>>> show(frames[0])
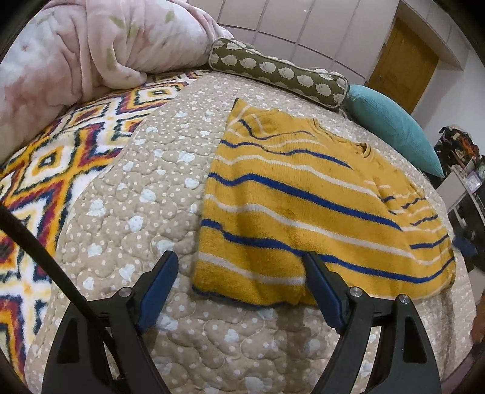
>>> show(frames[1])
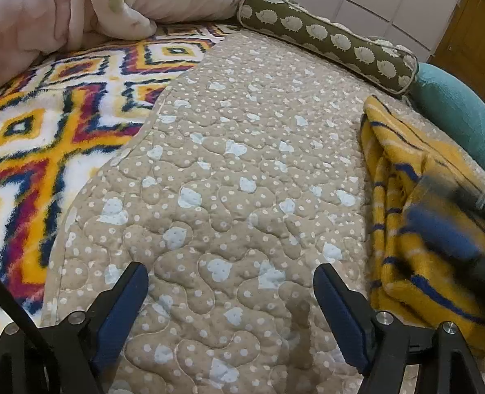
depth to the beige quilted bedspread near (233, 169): 6.7 inches.
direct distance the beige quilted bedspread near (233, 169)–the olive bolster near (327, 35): 16.6 inches.
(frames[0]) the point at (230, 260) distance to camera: 4.0 inches.
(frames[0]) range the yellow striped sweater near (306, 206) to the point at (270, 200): 1.0 inches.
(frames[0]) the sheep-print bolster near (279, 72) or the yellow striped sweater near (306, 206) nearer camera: The yellow striped sweater.
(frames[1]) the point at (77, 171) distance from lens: 5.4 inches.
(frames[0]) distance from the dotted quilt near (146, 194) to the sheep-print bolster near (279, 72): 18.0 inches.
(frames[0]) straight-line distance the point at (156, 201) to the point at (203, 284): 3.0 inches.
